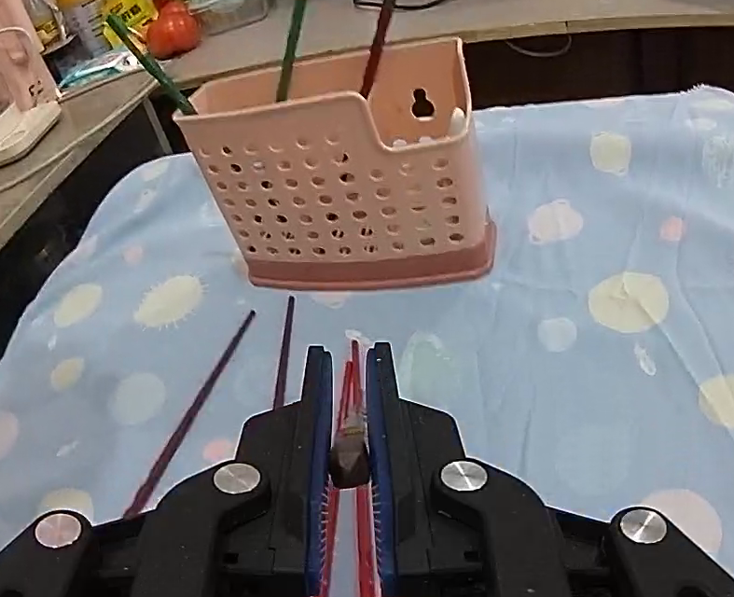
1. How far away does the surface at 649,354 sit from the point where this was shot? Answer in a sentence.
It's roughly 300 millimetres from the lens.
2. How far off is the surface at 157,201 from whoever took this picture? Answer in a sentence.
The depth is 555 millimetres.
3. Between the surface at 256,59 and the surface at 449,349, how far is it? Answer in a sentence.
My estimate is 596 millimetres.
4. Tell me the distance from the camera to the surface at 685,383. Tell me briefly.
278 millimetres or so.
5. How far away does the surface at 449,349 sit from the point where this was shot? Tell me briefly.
About 348 millimetres from the camera.
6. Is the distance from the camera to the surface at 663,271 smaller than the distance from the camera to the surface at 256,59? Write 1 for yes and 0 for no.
1
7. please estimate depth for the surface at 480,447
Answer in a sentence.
The camera is 294 millimetres from the surface at 480,447.
